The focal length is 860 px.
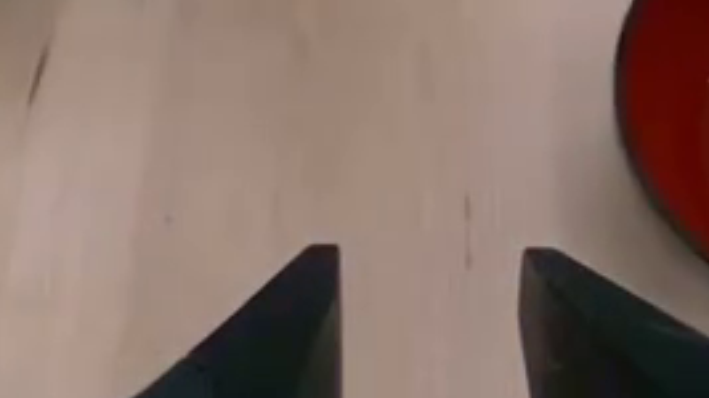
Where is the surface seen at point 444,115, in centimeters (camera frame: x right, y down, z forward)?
(3.1, -2.9, 29.2)

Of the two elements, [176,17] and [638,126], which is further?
[176,17]

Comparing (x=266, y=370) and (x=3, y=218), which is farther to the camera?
(x=3, y=218)

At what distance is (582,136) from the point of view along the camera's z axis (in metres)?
0.28

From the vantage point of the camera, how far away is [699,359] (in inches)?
3.04

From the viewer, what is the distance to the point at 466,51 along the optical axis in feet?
0.98

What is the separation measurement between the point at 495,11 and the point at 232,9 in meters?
0.10

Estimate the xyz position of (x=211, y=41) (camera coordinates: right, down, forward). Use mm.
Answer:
(-54, -59, 316)

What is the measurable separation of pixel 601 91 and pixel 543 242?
0.183 feet

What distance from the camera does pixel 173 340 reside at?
11.19 inches

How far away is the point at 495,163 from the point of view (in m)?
0.28

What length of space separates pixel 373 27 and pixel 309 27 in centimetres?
2.4

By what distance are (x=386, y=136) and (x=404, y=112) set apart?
0.035 ft

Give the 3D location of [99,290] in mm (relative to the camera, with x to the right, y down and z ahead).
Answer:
(-88, 31, 294)

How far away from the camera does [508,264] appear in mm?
274

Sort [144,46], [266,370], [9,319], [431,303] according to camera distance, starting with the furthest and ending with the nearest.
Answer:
[144,46], [9,319], [431,303], [266,370]

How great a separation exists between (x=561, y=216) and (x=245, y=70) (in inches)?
4.84

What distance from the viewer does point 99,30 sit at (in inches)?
12.83

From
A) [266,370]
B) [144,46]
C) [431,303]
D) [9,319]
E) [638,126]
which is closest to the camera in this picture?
[266,370]

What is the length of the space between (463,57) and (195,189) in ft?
0.34

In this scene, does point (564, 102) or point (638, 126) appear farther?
point (564, 102)

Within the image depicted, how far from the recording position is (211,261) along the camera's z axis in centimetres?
29.0

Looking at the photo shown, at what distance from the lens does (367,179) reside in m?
0.29
